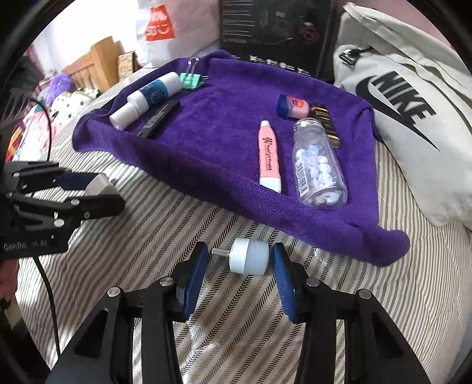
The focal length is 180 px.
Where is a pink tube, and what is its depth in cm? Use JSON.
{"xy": [269, 156], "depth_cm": 14.5}
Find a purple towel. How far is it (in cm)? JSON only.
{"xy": [224, 124], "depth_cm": 18.4}
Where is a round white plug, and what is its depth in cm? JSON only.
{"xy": [251, 257], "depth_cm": 10.4}
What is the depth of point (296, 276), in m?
0.082
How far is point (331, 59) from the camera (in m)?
0.226
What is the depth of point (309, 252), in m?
0.123
